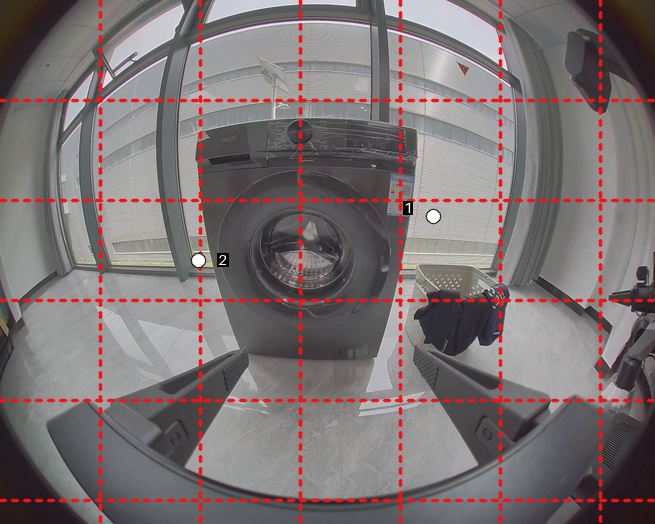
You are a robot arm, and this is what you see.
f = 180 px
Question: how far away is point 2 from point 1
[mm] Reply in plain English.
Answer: About 1974 millimeters, straight-line.

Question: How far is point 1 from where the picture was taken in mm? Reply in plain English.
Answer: It's 1256 millimeters away.

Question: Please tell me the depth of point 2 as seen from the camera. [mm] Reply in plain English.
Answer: Roughly 1321 millimeters.

